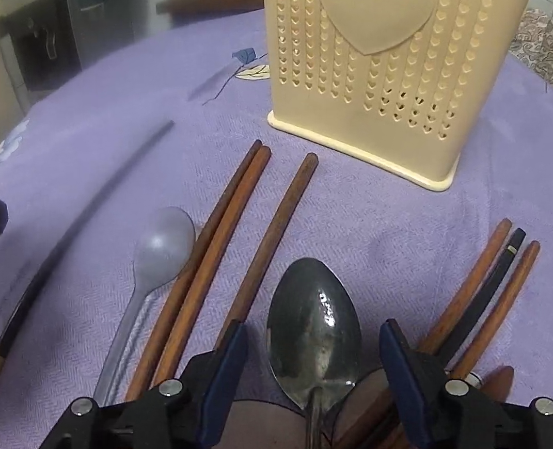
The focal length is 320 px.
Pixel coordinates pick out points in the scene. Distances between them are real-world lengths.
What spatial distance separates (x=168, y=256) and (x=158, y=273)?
0.034 feet

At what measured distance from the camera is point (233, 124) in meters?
0.216

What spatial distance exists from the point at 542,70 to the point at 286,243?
744mm

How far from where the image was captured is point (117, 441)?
0.202ft

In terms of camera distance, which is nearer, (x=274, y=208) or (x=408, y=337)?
(x=408, y=337)

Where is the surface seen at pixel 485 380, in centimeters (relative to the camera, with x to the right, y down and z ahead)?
(8.9, 6.7, 10.3)

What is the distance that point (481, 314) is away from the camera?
0.120 m

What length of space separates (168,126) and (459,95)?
7.58 inches

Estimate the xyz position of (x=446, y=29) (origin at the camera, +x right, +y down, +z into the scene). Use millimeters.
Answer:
(72, -89, 106)

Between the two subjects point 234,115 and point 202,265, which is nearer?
point 202,265

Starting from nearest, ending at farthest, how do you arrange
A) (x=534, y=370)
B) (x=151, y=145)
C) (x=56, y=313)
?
1. (x=534, y=370)
2. (x=56, y=313)
3. (x=151, y=145)

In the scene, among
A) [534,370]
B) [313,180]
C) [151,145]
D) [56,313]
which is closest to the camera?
[534,370]

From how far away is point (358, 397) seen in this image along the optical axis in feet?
0.349

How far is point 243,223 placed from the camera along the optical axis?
0.162m

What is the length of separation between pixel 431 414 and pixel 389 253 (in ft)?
0.308

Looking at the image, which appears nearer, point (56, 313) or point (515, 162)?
point (56, 313)

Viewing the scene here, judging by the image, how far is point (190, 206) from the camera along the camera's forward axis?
0.170 m

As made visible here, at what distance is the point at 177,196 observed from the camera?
6.88 inches

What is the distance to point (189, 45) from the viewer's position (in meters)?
0.338

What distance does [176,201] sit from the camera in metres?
0.173

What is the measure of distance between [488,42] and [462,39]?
12 millimetres

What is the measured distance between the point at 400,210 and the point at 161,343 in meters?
0.137

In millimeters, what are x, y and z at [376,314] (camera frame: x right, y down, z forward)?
(43, 39, 128)
